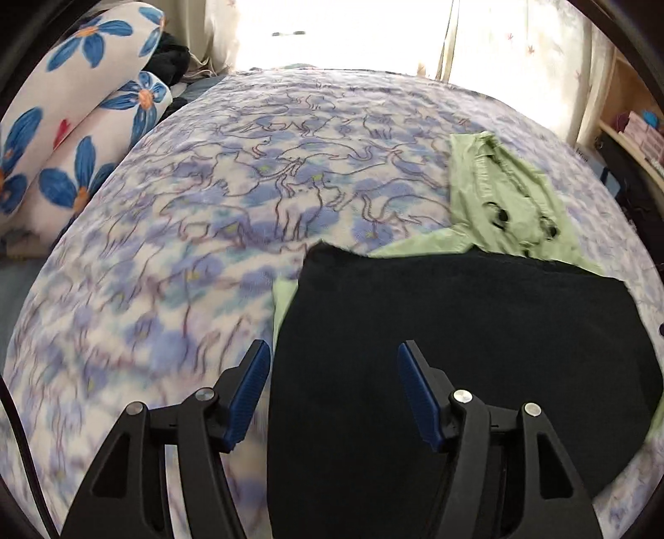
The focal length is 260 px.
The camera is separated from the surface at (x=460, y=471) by 1.7 inches.
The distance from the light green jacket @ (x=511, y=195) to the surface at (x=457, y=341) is 11.1 inches.
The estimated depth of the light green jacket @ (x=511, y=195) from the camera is 12.0 inches.
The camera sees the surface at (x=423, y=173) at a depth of 13.1 inches.
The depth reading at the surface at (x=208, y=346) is 7.2 inches.
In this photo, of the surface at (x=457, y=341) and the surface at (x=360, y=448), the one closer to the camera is the surface at (x=360, y=448).
